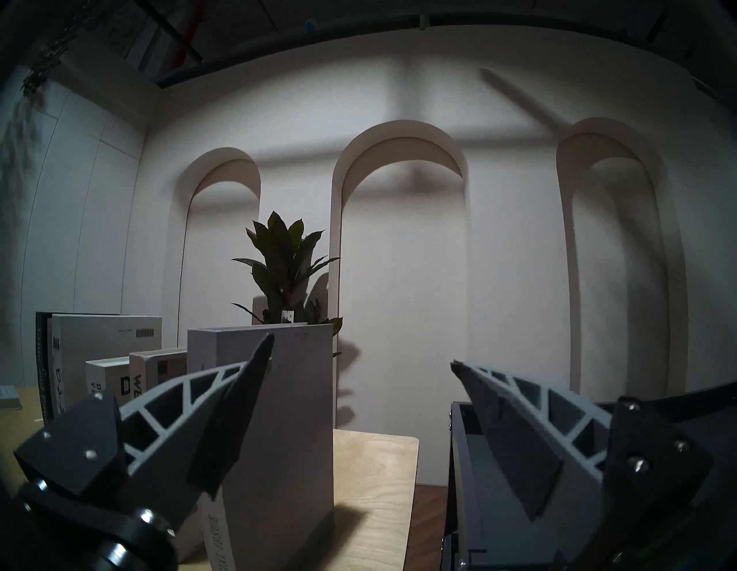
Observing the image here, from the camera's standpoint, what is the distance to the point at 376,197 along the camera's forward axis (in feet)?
5.941

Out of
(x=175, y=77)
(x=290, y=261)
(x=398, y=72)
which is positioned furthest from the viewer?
(x=175, y=77)

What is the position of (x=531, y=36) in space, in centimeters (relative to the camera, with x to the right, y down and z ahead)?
(112.7, -169.5, 149.5)

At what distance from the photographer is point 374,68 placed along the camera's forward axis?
1.701m

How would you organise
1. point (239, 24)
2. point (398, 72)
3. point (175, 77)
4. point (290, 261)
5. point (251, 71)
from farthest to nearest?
point (239, 24) > point (175, 77) > point (251, 71) > point (398, 72) > point (290, 261)

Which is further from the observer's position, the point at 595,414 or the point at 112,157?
the point at 112,157

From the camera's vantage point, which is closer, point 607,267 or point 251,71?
point 607,267

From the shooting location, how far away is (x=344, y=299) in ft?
5.885

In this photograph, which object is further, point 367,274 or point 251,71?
point 251,71

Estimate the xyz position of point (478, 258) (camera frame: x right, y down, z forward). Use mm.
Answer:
(602, -152, 1451)

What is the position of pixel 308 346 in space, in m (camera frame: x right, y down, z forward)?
(-0.061, 0.065, 0.305)

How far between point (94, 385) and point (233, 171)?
2.188 meters

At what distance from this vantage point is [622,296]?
142.8cm

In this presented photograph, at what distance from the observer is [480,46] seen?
5.136 ft

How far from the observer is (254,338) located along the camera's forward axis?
23.2 centimetres

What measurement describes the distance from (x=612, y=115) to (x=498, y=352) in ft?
5.274

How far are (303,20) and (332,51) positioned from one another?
2.290 m

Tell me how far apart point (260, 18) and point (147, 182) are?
285.2 cm

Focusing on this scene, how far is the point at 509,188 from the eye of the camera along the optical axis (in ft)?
4.759

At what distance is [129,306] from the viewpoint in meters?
1.920

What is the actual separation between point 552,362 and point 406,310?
0.823 metres

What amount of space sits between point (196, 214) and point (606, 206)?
2877 mm

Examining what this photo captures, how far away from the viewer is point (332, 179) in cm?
167.6
